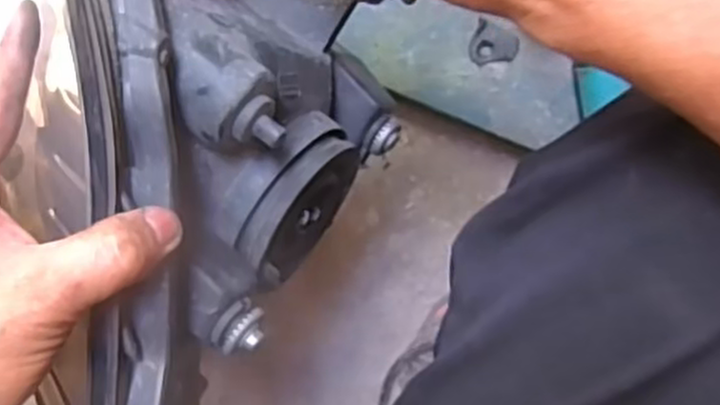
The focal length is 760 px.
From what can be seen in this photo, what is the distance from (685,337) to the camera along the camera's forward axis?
317 mm

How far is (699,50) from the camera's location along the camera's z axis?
26.1 cm

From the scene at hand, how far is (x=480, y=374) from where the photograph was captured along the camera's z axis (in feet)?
1.213

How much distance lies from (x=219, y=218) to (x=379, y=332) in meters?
0.377

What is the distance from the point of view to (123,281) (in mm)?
253

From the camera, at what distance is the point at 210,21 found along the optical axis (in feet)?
1.034

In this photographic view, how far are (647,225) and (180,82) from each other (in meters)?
0.189

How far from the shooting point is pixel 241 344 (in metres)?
0.322

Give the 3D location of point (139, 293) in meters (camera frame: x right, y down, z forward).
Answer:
(-0.084, 0.035, 0.284)

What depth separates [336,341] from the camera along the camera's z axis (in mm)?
685

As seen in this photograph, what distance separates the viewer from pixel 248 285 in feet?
1.078

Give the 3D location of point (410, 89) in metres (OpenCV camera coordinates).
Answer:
(0.037, -0.093, 0.639)

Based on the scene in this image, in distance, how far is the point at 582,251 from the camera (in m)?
0.342

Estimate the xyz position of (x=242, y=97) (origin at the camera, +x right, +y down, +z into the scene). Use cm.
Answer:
(-4.7, -4.2, 30.0)
